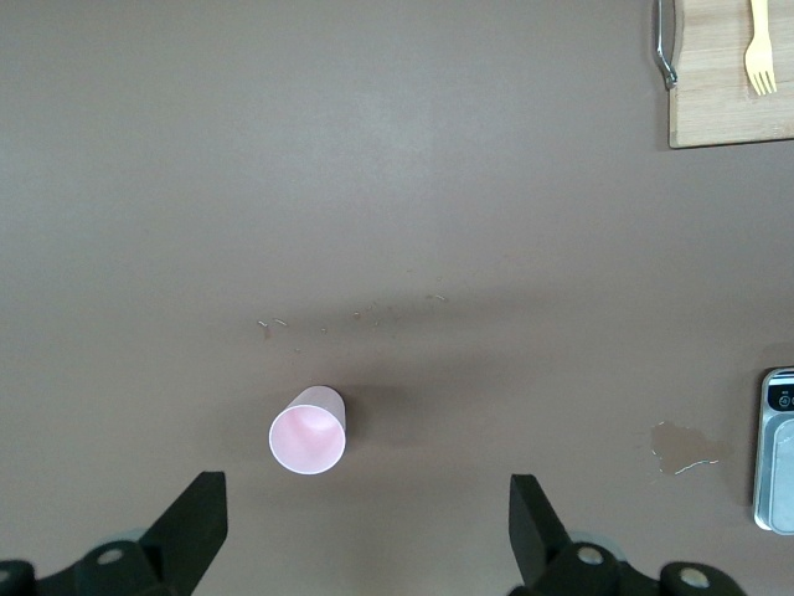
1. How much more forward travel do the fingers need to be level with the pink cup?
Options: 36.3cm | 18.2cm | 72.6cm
36.3cm
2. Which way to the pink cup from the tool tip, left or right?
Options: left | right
left
